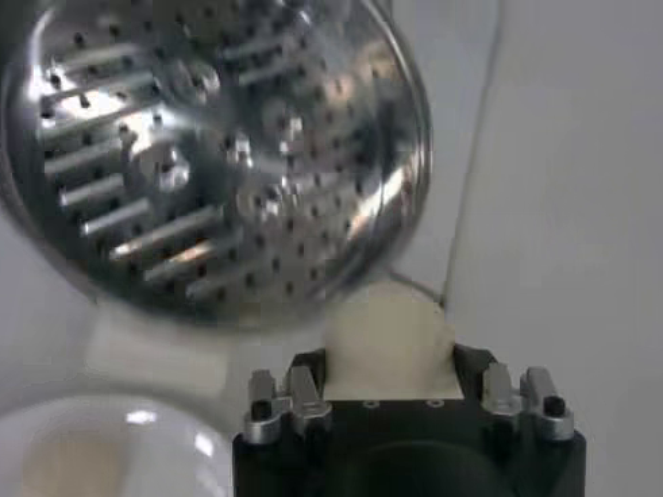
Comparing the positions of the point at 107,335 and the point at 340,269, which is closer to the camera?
the point at 107,335

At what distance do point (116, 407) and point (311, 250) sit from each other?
0.228 m

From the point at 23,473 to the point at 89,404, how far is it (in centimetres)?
7.2

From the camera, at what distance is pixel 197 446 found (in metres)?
0.435

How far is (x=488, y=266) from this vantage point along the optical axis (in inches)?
21.92

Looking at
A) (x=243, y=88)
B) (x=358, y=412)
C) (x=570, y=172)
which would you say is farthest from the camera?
(x=570, y=172)

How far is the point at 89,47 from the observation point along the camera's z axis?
13.10 inches

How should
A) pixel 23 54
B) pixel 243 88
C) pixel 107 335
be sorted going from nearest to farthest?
pixel 107 335, pixel 23 54, pixel 243 88

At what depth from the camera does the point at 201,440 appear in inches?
17.14

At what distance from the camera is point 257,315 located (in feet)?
1.098

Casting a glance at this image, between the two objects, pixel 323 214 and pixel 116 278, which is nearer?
pixel 116 278

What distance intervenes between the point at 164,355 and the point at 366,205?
0.202 meters

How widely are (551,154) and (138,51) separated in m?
0.462

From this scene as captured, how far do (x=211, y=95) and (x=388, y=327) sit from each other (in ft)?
0.803

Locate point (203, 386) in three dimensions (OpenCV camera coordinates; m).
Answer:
(-0.079, 0.086, 0.283)

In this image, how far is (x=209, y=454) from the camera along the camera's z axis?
437mm

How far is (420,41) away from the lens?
645 mm

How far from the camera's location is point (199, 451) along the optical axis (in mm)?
436

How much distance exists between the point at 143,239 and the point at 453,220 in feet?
1.387

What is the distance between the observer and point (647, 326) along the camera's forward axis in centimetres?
37.1

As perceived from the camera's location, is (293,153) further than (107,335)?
Yes

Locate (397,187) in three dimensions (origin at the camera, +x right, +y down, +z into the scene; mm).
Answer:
(56, -51, 370)

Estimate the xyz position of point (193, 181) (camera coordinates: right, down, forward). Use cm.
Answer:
(-10.3, -5.0, 34.7)
